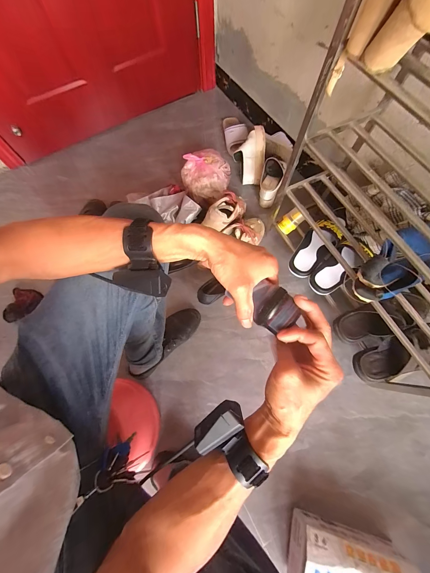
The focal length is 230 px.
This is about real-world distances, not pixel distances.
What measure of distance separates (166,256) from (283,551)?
77.9 centimetres

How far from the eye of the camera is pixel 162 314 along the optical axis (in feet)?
1.873

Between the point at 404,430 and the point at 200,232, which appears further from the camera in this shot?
the point at 404,430

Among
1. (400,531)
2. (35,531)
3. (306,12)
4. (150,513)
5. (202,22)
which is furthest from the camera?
(202,22)

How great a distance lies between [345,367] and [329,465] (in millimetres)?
266

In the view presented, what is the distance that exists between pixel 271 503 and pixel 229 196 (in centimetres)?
88.5

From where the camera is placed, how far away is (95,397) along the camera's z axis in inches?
14.38

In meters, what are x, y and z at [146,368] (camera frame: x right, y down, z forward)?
(-0.188, 0.224, 0.632)

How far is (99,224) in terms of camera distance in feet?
0.928

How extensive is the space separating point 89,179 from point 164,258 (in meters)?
1.008

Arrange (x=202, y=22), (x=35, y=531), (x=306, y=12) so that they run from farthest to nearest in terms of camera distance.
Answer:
(x=202, y=22)
(x=306, y=12)
(x=35, y=531)

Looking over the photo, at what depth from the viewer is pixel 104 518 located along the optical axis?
14.73 inches

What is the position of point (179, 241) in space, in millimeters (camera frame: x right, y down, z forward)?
(-43, -55, 281)

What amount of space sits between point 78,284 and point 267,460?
34.2 cm

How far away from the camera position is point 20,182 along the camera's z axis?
104.1 centimetres

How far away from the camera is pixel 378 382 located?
2.056 feet

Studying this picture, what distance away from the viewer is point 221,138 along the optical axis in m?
1.071

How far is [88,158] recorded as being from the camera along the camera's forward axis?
3.514 feet

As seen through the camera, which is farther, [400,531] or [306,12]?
[306,12]

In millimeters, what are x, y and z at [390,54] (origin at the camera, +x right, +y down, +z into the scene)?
(232, -308, 305)

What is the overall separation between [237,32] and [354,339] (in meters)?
1.188

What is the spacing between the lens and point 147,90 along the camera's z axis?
1078 millimetres

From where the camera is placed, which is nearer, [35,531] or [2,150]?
[35,531]
